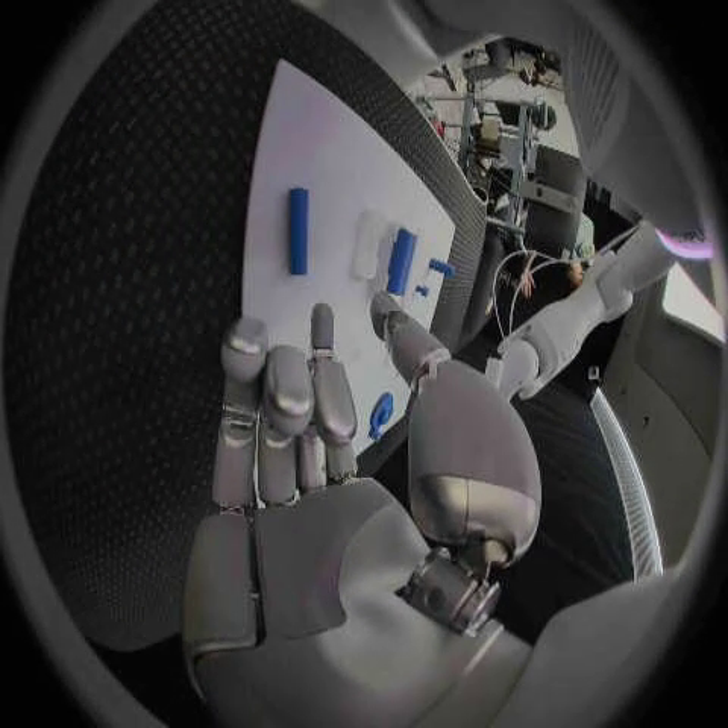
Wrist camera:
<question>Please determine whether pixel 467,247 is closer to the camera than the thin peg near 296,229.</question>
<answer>No.</answer>
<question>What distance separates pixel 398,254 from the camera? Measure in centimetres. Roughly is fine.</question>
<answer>21 centimetres.</answer>
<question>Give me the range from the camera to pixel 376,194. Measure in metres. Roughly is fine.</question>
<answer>0.18 metres.</answer>
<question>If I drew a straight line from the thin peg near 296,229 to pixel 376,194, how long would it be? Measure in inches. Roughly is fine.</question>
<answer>4 inches.</answer>
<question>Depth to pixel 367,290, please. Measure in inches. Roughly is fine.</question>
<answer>9 inches.</answer>
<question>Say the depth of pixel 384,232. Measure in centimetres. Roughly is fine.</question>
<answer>21 centimetres.</answer>
